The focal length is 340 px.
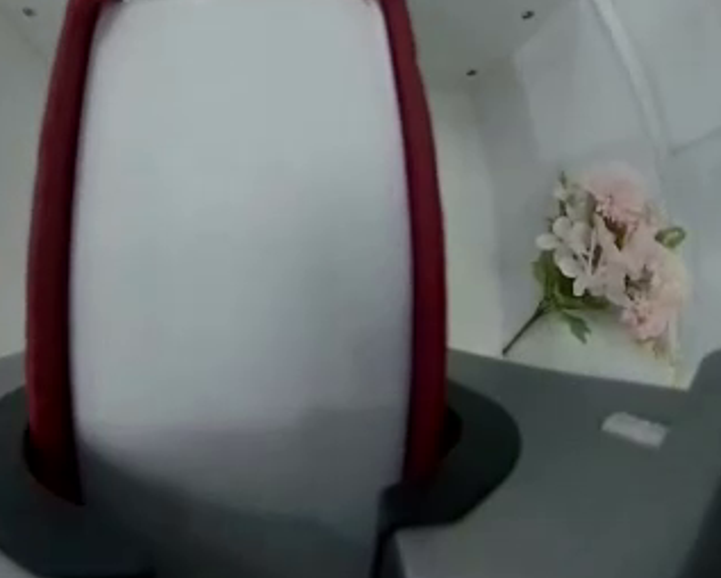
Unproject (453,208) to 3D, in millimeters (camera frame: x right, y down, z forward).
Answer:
(131, -105, 488)

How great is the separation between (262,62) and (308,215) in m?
0.04

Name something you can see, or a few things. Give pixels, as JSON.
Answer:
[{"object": "book", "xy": [230, 210]}]

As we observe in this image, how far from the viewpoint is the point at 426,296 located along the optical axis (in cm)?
8.1

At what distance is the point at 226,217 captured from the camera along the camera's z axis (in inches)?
2.64

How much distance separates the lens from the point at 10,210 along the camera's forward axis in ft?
0.76

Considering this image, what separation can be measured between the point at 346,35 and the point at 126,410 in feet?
0.34

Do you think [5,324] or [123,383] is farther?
[5,324]

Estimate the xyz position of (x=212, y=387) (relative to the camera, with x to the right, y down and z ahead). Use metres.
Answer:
(-0.030, 0.023, 0.071)

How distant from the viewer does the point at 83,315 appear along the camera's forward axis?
5.9cm

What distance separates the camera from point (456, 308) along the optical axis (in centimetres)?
49.2

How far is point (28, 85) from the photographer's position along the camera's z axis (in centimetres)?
20.9

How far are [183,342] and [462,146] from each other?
0.51 meters

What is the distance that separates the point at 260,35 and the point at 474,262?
1.543ft

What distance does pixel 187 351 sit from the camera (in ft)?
0.22

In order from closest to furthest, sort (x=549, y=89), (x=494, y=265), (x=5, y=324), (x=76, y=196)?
1. (x=76, y=196)
2. (x=5, y=324)
3. (x=549, y=89)
4. (x=494, y=265)

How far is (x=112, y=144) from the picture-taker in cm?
5.6

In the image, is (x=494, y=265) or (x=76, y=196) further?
(x=494, y=265)
